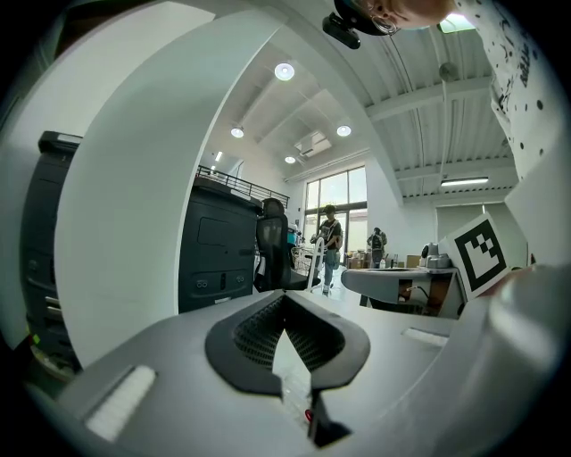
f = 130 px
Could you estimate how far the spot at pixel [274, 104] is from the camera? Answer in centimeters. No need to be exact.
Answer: 385 centimeters
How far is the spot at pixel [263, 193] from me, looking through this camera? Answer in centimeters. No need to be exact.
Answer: 657 centimeters
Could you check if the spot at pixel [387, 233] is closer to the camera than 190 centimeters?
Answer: no
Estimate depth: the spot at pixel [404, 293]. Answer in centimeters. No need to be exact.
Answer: 10 centimeters
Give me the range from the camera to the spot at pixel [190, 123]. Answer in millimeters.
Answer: 162 millimeters
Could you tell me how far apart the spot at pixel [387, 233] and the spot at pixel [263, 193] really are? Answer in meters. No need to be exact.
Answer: 5.57 meters
